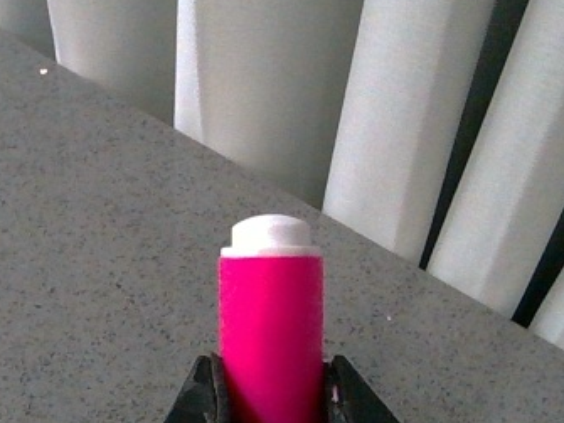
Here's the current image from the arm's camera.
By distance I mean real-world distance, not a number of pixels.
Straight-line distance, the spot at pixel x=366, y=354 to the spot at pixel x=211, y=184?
approximately 149 mm
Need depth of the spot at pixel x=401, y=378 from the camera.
approximately 322 mm
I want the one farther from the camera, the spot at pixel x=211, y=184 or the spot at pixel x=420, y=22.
the spot at pixel x=211, y=184
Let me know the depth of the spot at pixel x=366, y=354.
approximately 331 mm
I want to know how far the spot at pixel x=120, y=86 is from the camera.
approximately 494 mm
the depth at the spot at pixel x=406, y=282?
approximately 371 mm
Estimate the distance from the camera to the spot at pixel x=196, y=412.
approximately 81 mm
